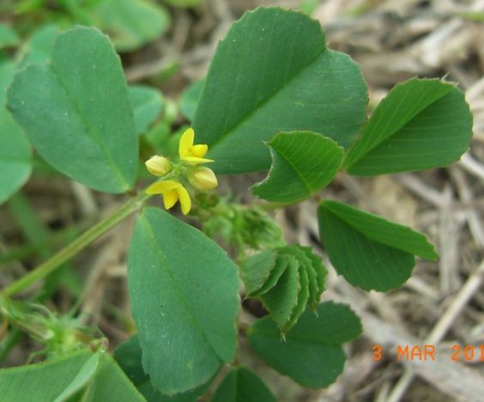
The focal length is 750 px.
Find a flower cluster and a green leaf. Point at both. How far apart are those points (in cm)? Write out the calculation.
Flower cluster: pixel (180, 171), depth ≈ 6.6 cm
Green leaf: pixel (181, 301), depth ≈ 6.5 cm
Gap in the image plane ≈ 1.1 cm
Depth gap = 6.6 - 6.5 = 0.1 cm
Distance = √(gap in the image plane² + depth gap²) = √(1.1² + 0.1²) = 1.1 cm
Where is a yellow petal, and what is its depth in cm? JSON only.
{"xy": [162, 186], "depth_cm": 6.5}
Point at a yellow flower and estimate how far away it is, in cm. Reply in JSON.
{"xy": [172, 194], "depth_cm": 6.6}
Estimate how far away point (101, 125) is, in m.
0.073
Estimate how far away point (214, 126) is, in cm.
7.0
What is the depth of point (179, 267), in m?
0.066
